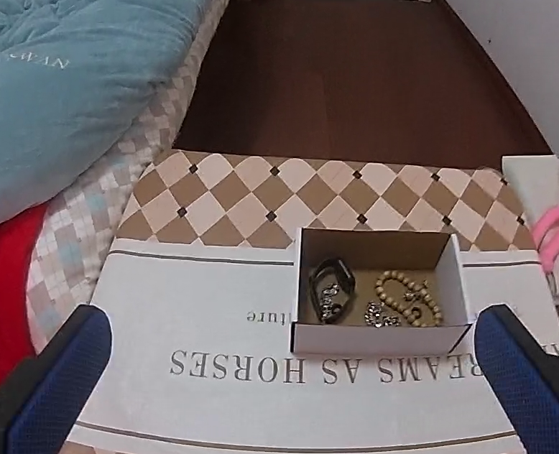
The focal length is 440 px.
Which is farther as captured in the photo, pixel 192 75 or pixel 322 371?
pixel 192 75

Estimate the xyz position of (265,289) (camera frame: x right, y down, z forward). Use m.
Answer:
(-0.016, 0.073, 0.515)

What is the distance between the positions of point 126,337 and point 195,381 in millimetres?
97

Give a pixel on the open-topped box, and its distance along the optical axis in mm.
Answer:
[381, 338], 423 mm

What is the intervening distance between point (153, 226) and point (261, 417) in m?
0.29

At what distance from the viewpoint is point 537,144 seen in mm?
1321

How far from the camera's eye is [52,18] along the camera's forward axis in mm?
794

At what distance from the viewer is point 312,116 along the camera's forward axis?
1.48m

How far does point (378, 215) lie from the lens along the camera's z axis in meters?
0.59

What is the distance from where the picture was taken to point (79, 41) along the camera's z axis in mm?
575

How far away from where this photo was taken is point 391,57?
1754 millimetres

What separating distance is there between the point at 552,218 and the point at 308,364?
73.9 centimetres

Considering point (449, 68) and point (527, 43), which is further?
point (449, 68)

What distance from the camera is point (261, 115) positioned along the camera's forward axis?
1479 mm

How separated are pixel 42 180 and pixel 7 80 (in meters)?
0.15

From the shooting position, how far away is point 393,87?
160.5 centimetres

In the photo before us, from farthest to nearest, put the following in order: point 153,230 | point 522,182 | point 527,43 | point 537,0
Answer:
point 527,43 > point 537,0 > point 522,182 > point 153,230

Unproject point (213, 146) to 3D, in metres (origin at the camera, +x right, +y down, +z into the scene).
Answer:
(-0.211, -0.253, 1.370)
